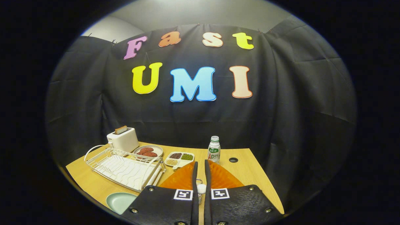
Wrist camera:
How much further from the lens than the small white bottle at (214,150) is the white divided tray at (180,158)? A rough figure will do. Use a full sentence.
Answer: How much farther the white divided tray at (180,158) is than the small white bottle at (214,150) from the camera: 4 inches.
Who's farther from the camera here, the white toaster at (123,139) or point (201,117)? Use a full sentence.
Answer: Of the white toaster at (123,139) and point (201,117), the one with the larger depth is point (201,117).
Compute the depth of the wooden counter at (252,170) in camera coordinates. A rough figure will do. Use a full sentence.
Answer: The photo places the wooden counter at (252,170) at a depth of 17 inches.
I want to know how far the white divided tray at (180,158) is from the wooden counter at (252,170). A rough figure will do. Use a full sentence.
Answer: Going straight from the white divided tray at (180,158) to the wooden counter at (252,170) covers 16 inches.
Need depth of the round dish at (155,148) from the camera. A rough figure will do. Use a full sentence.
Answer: The distance between the lens and the round dish at (155,148) is 26 inches.
